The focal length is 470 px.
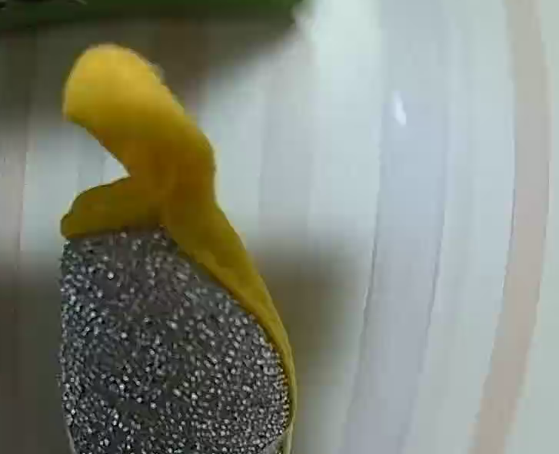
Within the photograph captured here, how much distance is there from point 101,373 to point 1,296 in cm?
7.8

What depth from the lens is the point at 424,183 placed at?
0.391ft

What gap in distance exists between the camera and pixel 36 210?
4.74 inches

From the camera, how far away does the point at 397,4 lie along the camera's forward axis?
0.122m

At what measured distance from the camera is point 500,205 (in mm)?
120

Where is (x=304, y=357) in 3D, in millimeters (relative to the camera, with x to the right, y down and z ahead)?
(7, 33, 117)

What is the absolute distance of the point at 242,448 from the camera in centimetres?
6.8

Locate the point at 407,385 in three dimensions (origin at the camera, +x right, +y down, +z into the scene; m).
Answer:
(0.035, 0.040, 0.118)

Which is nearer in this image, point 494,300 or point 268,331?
point 268,331

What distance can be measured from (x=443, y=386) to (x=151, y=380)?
0.086 meters

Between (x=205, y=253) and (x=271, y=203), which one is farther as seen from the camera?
(x=271, y=203)

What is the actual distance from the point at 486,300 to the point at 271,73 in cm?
8.1

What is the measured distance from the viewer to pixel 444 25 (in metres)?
0.122

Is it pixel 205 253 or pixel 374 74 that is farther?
pixel 374 74

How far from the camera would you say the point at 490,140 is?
12.0 cm

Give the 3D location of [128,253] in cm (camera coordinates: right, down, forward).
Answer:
(-2.1, 0.3, 6.5)

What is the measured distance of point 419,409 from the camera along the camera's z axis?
4.64 inches

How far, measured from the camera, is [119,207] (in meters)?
0.066

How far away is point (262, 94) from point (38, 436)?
0.118 meters

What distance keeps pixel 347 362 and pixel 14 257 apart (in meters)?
0.097

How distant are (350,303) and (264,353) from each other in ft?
0.171
